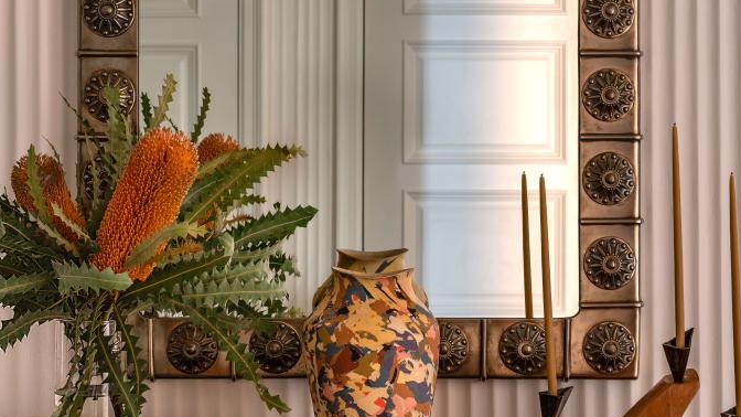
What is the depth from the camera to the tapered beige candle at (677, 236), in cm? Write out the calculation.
Edges: (676, 124), (680, 348)
Actual size across the line of sight ≈ 28.0 cm
Apparent size = √((680 − 676)² + (348 − 124)²) = 224 px
Focal length ≈ 1140 px
Distance from the camera = focal length × actual size ÷ apparent size = 1140 × 28.0 ÷ 224 = 142.5 cm
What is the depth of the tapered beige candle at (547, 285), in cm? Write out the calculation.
Edges: (542, 175), (553, 396)
Actual size across the line of sight ≈ 27.8 cm
Apparent size = √((553 − 542)² + (396 − 175)²) = 221 px
Distance from the camera = focal length × actual size ÷ apparent size = 1140 × 27.8 ÷ 221 = 143.4 cm
